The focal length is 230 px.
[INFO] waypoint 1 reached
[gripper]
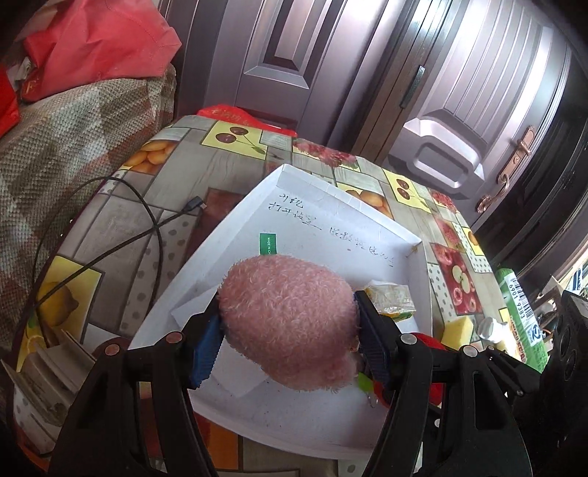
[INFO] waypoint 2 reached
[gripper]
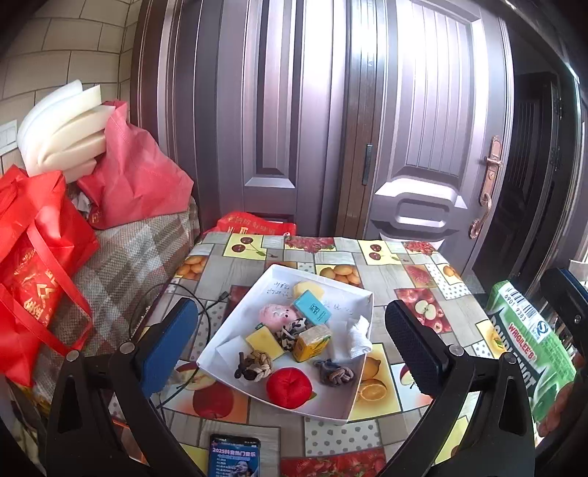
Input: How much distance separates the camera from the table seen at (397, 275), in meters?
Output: The depth is 0.598 meters.
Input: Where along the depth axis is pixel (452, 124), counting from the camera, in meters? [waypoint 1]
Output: Somewhere near 0.599 meters.
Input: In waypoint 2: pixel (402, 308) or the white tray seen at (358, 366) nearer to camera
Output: That's pixel (402, 308).
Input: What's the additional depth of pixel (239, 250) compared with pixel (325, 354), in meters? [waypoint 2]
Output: 0.271 meters farther.
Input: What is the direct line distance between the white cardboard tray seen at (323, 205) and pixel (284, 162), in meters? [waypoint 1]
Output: About 0.126 meters.
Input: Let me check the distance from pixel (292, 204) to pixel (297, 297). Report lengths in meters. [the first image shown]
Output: Around 0.245 meters.
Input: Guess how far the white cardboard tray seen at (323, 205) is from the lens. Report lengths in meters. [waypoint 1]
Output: Roughly 0.337 meters from the viewpoint.
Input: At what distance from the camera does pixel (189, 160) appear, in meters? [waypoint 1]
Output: About 0.317 meters from the camera.
